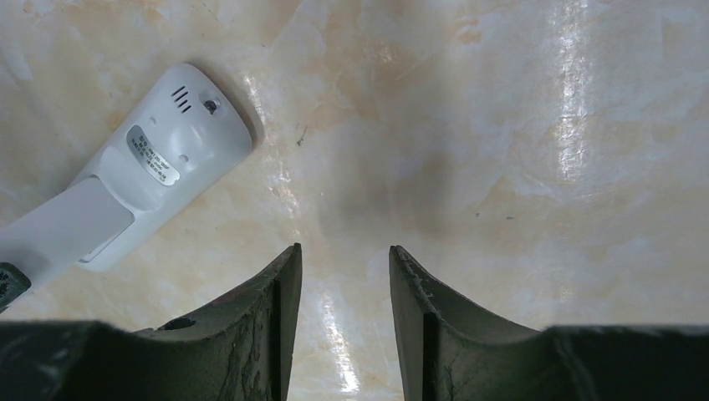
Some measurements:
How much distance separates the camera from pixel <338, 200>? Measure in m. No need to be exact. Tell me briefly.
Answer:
Seen from the camera, pixel <338, 200> lies at a depth of 0.16 m.
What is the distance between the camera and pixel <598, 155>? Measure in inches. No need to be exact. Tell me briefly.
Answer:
Along the camera's viewing axis, pixel <598, 155> is 5 in out.
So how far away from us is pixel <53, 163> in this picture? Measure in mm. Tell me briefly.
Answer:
From the viewpoint of this photo, pixel <53, 163> is 198 mm away.
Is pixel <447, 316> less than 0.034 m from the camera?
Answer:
no
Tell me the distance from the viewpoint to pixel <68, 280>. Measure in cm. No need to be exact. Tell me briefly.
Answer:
From the lens, pixel <68, 280> is about 24 cm away.
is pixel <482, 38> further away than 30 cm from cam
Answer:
no
